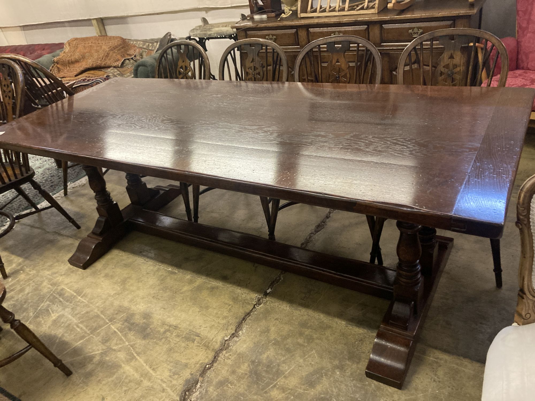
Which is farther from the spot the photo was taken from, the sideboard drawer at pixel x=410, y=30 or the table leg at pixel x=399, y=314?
The sideboard drawer.
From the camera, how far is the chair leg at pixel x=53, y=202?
308 centimetres.
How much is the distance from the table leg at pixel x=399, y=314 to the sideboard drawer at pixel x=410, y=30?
181 centimetres.
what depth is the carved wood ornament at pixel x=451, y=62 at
268 centimetres.
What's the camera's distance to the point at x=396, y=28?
329 centimetres.
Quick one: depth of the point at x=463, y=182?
176 centimetres.
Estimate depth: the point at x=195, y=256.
284 centimetres.
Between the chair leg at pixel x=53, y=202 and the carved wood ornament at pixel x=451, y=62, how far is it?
220 centimetres.
